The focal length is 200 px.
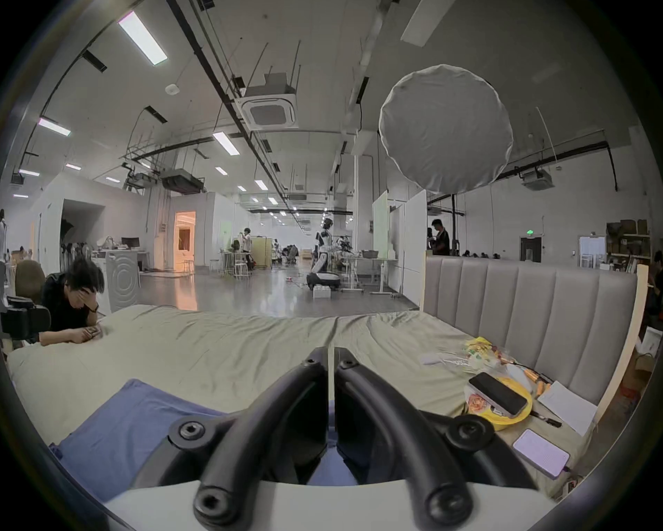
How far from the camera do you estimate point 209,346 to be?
2.040 ft

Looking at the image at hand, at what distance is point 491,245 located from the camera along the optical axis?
249.47 inches

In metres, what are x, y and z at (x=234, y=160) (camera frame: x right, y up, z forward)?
(-3.629, 3.919, 6.153)

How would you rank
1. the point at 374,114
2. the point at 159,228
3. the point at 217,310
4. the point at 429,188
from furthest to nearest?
1. the point at 159,228
2. the point at 374,114
3. the point at 217,310
4. the point at 429,188

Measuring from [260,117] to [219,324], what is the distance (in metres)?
3.616

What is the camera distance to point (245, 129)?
3633 mm

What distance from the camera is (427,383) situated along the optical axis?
45.6cm

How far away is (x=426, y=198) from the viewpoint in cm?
248.1

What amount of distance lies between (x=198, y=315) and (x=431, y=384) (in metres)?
1.129

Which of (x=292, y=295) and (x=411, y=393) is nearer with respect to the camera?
(x=411, y=393)

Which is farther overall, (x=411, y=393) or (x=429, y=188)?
(x=429, y=188)

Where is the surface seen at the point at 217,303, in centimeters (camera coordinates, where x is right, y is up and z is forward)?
(-196.4, -66.2, 300.5)

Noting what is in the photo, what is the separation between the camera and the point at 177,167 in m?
5.172

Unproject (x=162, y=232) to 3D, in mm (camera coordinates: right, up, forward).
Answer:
(-6359, 1251, 5607)

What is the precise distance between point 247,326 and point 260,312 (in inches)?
80.04

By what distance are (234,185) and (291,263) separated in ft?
13.914

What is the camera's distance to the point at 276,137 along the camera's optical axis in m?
5.899

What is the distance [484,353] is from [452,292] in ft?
1.474

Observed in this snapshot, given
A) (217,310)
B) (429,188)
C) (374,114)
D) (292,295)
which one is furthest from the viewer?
(374,114)

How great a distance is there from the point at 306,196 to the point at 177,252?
18.303 feet

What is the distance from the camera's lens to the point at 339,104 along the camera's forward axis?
14.024ft

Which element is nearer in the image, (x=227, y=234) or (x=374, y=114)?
(x=374, y=114)

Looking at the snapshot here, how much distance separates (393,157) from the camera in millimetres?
1117
